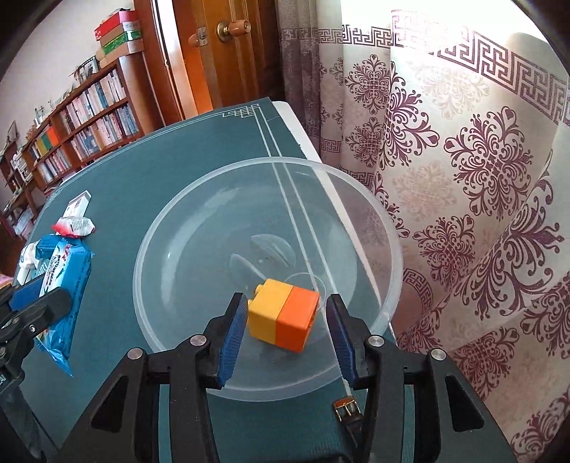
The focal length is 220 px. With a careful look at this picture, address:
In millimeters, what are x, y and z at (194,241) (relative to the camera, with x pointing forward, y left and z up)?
(211, 93, 0)

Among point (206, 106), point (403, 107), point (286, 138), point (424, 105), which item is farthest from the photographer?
point (206, 106)

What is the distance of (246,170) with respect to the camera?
23.0 centimetres

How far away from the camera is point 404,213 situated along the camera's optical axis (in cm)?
27.8

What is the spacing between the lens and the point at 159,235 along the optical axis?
0.19 meters

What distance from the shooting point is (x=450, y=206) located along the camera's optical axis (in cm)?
23.3

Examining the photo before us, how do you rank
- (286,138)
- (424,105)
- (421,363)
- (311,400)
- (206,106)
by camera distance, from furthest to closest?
(206,106)
(286,138)
(424,105)
(311,400)
(421,363)

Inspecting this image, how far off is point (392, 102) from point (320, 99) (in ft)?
1.88

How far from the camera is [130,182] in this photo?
12.20 inches

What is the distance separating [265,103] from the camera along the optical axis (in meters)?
0.43

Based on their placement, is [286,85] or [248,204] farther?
[286,85]

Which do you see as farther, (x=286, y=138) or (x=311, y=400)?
(x=286, y=138)

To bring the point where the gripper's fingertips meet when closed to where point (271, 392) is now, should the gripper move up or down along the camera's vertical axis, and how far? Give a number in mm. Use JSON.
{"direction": "down", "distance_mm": 49}

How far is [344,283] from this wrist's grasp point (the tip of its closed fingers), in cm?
6.5

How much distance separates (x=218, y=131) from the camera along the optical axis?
0.37 metres

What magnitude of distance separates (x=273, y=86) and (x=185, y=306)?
34.47 inches

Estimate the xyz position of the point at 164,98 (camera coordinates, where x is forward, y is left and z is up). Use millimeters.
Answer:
(991, 754, 887)

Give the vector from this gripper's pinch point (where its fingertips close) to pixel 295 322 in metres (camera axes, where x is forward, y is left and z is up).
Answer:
(-0.009, -0.005, -0.011)

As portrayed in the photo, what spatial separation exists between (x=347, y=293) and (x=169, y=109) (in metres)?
1.48

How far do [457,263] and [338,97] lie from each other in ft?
1.89

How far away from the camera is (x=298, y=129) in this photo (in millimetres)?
340

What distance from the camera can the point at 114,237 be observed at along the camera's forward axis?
235 mm

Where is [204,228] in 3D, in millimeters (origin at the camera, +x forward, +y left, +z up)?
(220, 86, 14)

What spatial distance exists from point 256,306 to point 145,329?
0.09m

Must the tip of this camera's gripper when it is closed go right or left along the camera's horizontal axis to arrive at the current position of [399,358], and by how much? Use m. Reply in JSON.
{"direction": "right", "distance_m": 0.040}

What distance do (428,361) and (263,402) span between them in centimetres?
11.8

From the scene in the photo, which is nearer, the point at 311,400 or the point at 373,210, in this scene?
the point at 311,400
